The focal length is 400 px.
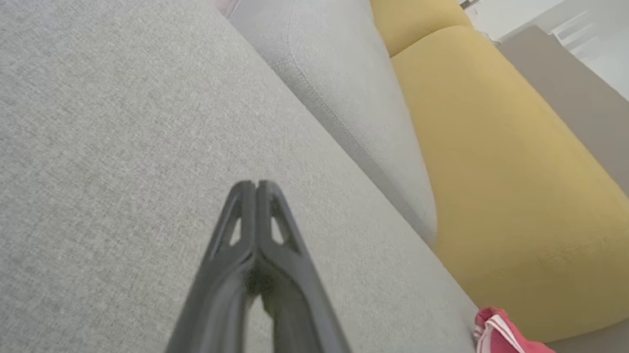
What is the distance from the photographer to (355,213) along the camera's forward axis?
39.9cm

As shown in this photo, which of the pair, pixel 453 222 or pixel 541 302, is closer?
pixel 541 302

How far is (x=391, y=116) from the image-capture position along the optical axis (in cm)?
90.9

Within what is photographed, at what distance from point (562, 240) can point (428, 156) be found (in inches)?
16.67

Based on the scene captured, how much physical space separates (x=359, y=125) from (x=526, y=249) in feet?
1.390

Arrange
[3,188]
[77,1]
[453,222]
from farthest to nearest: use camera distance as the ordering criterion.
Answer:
1. [453,222]
2. [77,1]
3. [3,188]

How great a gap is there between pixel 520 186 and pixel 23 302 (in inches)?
39.18

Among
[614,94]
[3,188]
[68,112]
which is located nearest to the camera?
[3,188]

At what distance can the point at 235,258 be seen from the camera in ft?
0.249

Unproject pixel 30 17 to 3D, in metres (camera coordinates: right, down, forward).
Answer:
(-0.140, -0.079, 0.174)

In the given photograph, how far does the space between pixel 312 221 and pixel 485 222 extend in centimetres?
73.1

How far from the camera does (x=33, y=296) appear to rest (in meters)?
0.128

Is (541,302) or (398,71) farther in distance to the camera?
(398,71)

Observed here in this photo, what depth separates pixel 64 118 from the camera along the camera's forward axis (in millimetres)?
166

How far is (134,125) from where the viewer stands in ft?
0.656

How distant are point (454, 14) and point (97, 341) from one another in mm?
1924

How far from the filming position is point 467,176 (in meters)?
1.055

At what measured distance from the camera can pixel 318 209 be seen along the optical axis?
1.086ft

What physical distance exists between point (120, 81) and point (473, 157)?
1.020 m

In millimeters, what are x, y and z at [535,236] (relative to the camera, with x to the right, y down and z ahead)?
(433, 118, 857)

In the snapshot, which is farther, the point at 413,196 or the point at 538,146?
the point at 538,146

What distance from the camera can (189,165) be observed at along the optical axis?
223mm

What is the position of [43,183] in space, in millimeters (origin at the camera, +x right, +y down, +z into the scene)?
(-109, 3, 146)
